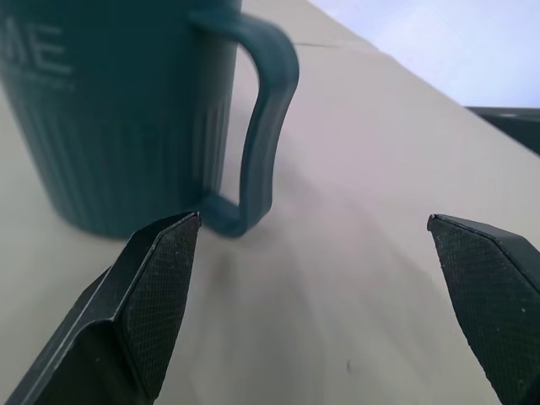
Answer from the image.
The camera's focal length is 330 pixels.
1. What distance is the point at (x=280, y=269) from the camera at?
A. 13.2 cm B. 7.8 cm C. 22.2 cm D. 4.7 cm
A
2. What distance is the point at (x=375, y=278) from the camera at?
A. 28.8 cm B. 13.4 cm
B
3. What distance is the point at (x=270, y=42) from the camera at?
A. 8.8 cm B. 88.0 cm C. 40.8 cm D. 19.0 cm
A
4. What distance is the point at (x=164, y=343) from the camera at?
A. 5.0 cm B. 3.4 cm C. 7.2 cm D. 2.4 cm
C
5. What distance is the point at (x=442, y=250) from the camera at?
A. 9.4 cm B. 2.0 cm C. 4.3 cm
A
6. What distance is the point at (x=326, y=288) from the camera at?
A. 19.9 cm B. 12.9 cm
B
